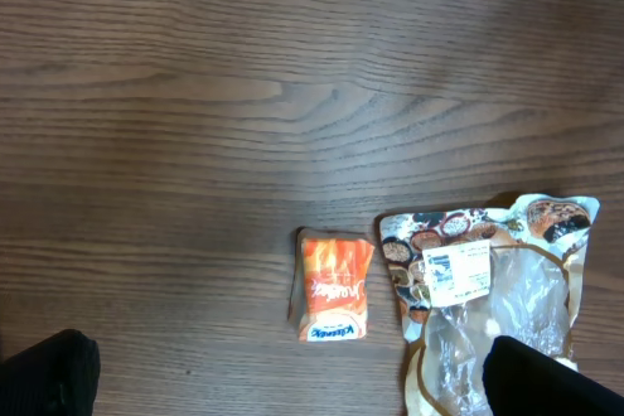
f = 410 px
- approach-axis distance from the jaw tips to the small orange packet near 334,254: 16.5 cm.
- left or right from the fingertips to the small orange packet near 334,254: Right.
